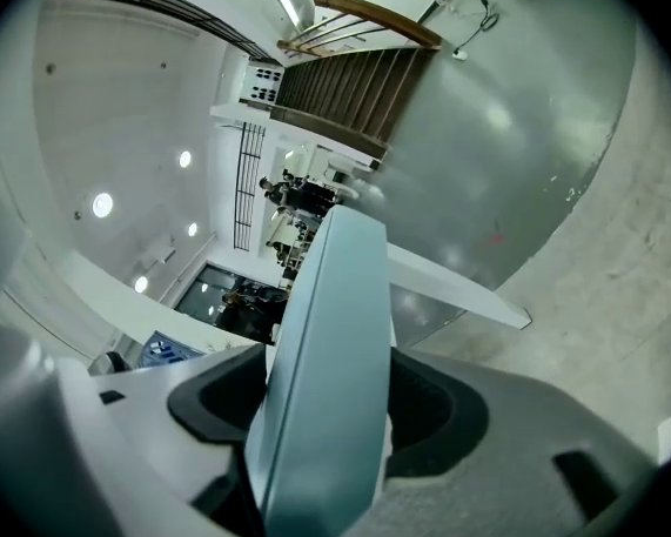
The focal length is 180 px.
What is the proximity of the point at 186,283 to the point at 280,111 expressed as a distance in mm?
7662

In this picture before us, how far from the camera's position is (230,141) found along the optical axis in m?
4.886

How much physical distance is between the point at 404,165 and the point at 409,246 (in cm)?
72.9

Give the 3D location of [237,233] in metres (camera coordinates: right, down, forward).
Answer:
(-4.528, -1.627, 7.415)

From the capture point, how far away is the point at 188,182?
16.353ft

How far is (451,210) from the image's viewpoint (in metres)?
0.670

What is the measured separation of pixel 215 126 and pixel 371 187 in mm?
6957

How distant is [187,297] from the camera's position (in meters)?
6.015

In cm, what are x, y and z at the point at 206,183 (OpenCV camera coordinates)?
(-532.7, -349.7, 578.2)

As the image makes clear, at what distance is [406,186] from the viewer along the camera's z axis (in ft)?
3.665

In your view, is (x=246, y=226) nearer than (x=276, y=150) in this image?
No

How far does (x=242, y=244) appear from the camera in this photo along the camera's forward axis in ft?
25.842

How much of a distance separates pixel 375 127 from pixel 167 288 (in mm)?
8330

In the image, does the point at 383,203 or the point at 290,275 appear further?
the point at 290,275

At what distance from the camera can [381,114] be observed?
5.175 ft

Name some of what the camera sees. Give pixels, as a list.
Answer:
- folder (331, 353)

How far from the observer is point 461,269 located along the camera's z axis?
1.852ft

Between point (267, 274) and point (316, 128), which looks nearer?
point (316, 128)
